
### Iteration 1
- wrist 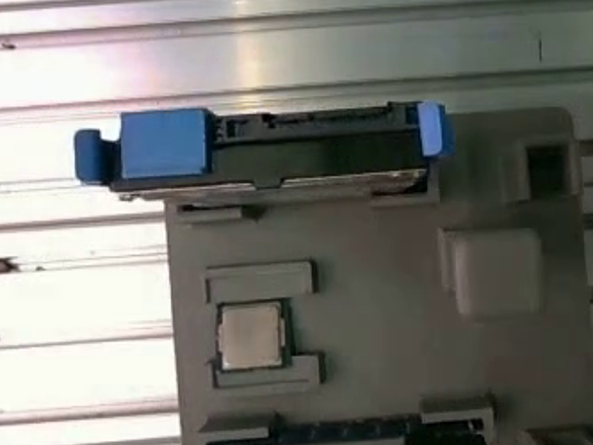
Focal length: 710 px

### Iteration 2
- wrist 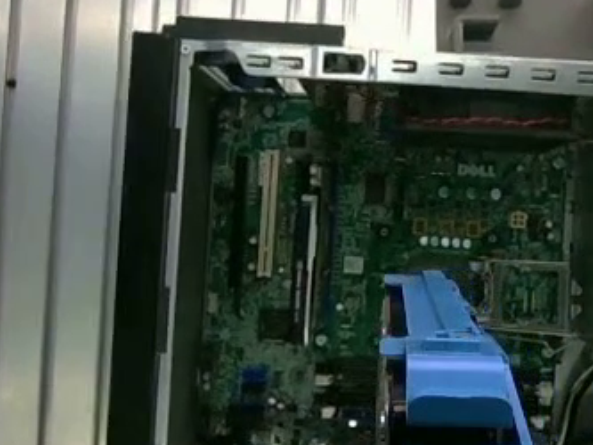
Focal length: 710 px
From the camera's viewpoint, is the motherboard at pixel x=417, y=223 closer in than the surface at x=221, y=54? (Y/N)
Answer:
N
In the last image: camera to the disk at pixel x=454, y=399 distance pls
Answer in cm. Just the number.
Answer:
11.7
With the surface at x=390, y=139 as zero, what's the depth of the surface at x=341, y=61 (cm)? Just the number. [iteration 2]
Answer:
-15.4
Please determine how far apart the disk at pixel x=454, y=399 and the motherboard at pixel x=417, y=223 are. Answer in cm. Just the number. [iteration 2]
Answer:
36.7
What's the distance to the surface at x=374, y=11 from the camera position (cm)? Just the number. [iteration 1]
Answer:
37.6
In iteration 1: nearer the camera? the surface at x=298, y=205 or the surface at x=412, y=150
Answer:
surface at x=412, y=150
